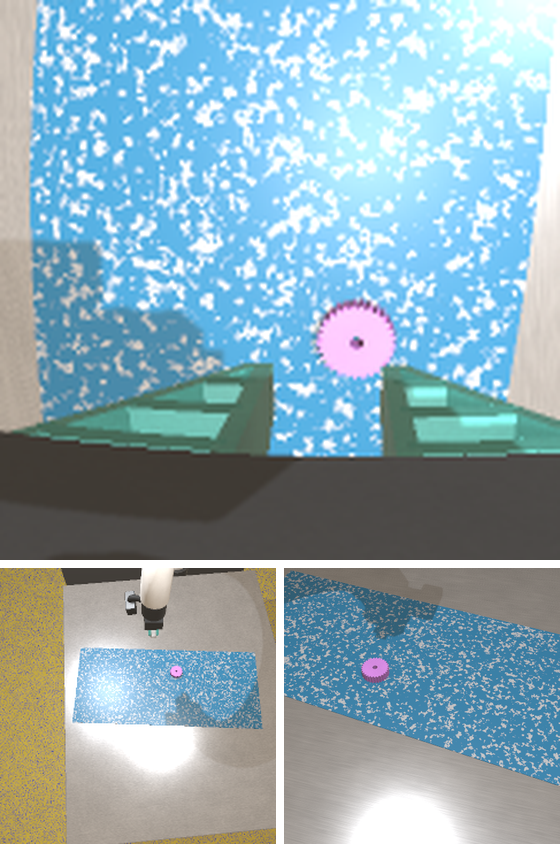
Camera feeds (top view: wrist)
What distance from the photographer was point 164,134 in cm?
35.7

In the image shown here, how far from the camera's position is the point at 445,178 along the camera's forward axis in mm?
345

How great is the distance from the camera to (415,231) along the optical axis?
1.165ft

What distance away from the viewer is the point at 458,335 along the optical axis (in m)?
0.37

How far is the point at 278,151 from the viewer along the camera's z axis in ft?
1.16

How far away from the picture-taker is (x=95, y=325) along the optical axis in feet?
1.30

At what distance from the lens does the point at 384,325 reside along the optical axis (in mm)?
359

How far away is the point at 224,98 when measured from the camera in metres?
0.35

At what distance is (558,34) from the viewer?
316 millimetres
